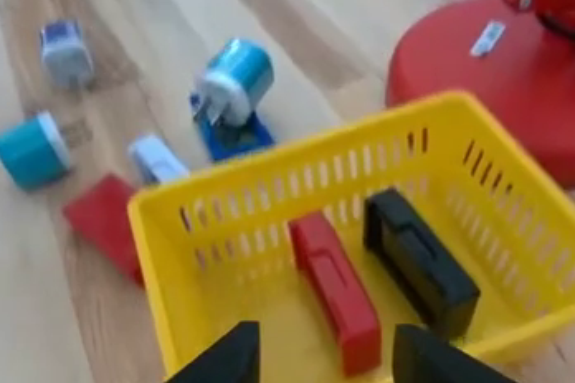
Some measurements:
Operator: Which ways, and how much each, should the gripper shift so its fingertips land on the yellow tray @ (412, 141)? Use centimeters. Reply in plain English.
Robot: Relative to the gripper's fingertips, the yellow tray is positioned 4.9 centimetres to the right, 1.9 centimetres up and 14.8 centimetres forward.
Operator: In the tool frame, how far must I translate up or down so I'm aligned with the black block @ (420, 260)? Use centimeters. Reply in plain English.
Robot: The up/down offset of the black block @ (420, 260) from the tool axis, in the gripper frame, is 2.1 centimetres down.
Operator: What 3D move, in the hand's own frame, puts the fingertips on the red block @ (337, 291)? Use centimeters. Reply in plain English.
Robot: The fingertips will meet the red block @ (337, 291) after a gripper-frame move of 1.2 centimetres to the right, 3.0 centimetres down and 9.2 centimetres forward.
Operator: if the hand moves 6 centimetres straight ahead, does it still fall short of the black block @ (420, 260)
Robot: Yep.
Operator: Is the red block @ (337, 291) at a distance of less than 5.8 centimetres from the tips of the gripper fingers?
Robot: Nope.
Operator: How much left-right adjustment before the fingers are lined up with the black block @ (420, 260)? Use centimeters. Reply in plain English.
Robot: To be in line with the black block @ (420, 260), the fingertips should slide 4.5 centimetres to the right.
